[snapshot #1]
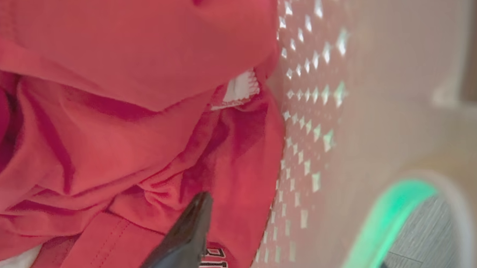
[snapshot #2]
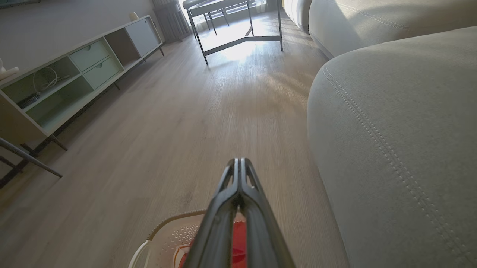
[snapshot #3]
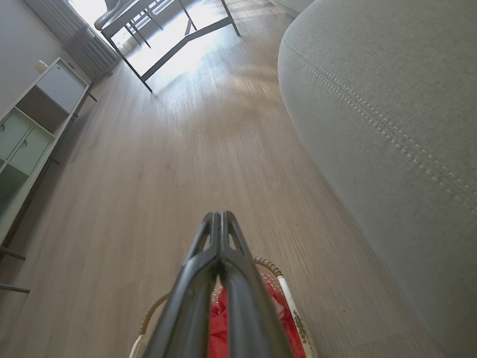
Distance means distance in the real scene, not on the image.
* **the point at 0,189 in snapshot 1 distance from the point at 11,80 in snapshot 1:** 45 millimeters
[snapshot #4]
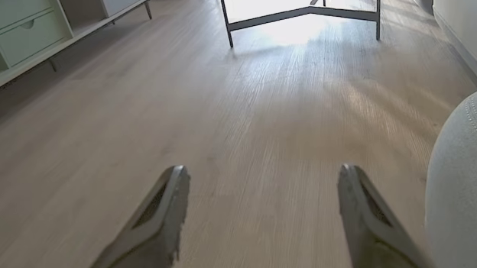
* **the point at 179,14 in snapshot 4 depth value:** 2768 millimeters
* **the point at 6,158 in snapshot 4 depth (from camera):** 1362 millimeters
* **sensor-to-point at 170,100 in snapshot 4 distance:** 1480 millimeters
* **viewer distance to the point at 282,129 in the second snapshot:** 809 millimeters
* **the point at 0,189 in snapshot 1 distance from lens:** 109 millimeters
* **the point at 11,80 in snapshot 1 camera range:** 119 millimeters
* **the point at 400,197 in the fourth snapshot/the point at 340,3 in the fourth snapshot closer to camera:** the point at 400,197 in the fourth snapshot
